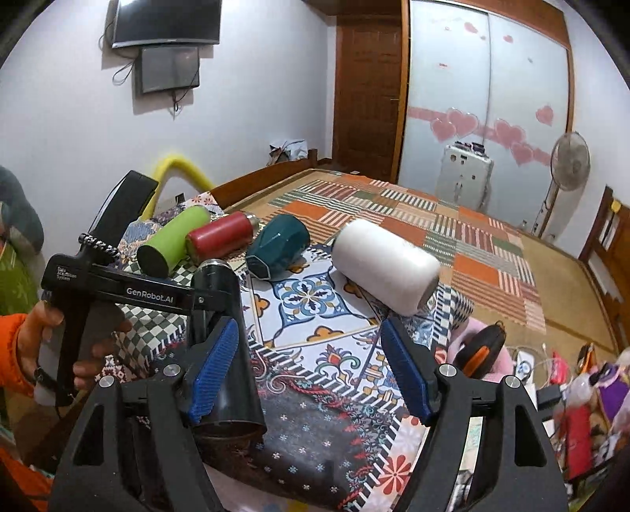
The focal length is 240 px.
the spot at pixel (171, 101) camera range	1.014m
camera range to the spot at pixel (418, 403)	0.068m
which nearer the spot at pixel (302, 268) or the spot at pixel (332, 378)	The spot at pixel (332, 378)
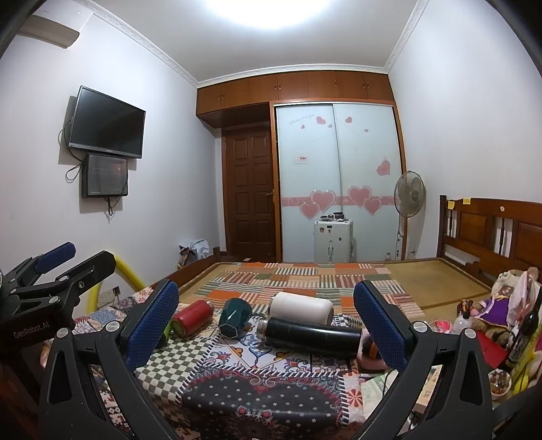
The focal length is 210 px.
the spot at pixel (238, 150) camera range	3.009m
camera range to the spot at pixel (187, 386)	0.257m
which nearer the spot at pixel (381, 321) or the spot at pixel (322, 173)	The spot at pixel (381, 321)
